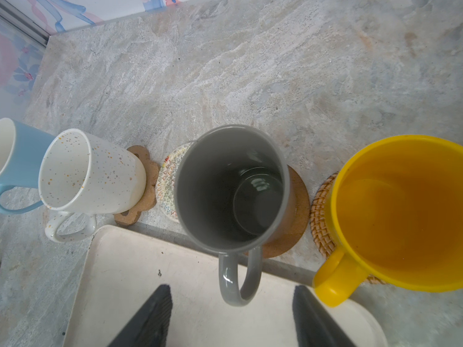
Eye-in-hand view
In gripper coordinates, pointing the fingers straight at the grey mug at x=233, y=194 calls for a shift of 0.5 cm to the right and 3.8 cm down.
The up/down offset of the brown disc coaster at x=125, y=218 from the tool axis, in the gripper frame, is 10.3 cm down.
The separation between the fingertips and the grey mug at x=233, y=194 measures 15.2 cm.
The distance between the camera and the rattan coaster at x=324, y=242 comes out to 21.3 cm.
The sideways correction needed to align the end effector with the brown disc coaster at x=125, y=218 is 15.5 cm to the left.
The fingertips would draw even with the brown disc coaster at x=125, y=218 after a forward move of 19.2 cm.
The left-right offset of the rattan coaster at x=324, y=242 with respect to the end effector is 9.8 cm to the right.
